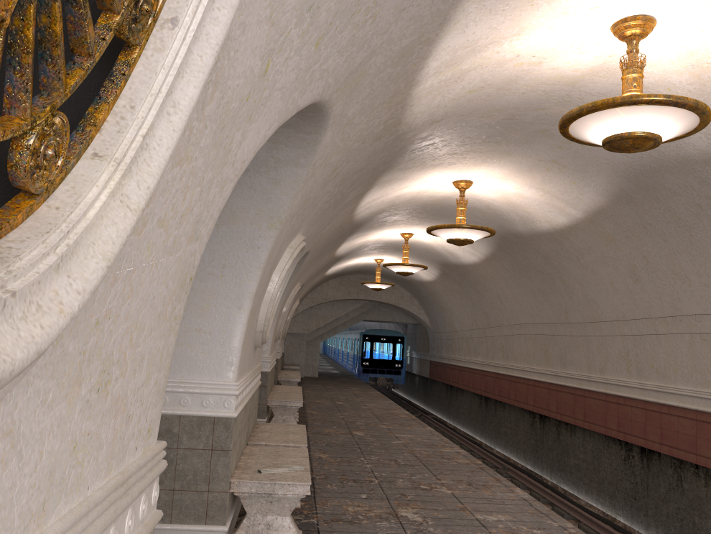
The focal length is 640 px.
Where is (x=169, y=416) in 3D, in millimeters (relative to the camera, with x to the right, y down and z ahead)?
(-1379, 1106, 4706)

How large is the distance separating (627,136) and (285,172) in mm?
2366

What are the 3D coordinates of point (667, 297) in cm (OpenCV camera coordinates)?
(416, 41, 850)

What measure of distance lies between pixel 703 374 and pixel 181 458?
6.59m

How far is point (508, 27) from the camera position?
4404 mm

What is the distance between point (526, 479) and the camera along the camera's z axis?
1208 centimetres

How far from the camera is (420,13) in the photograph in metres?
3.34

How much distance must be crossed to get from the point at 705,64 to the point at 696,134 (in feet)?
3.69

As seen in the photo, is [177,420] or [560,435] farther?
[560,435]

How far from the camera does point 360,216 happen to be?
10.4 metres

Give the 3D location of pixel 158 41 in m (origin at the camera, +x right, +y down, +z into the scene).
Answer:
(-0.32, -0.36, 1.02)

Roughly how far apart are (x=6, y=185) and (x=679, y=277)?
8.50m

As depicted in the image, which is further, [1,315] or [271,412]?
[271,412]

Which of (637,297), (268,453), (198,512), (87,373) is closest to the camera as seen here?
(87,373)

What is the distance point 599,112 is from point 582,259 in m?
6.21

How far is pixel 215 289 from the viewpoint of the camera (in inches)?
188

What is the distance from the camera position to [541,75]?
218 inches

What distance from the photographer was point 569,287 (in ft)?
36.8

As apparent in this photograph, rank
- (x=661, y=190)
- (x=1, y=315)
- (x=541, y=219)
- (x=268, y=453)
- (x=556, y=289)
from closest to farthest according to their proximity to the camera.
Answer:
(x=1, y=315) < (x=268, y=453) < (x=661, y=190) < (x=541, y=219) < (x=556, y=289)

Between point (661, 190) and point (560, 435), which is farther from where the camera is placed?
point (560, 435)

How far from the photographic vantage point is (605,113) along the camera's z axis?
4323mm

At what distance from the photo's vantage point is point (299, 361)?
81.2 ft

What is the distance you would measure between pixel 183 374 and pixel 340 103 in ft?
7.84
